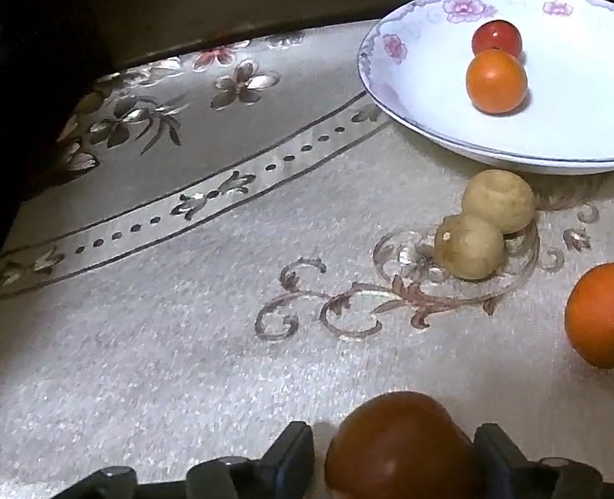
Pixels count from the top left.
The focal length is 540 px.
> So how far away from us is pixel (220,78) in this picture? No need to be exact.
33 centimetres
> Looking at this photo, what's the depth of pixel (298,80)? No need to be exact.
31 centimetres
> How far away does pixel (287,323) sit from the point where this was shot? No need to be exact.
20 centimetres
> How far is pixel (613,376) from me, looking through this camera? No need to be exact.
16 centimetres
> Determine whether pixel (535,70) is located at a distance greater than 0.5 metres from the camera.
no
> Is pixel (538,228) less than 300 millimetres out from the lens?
yes
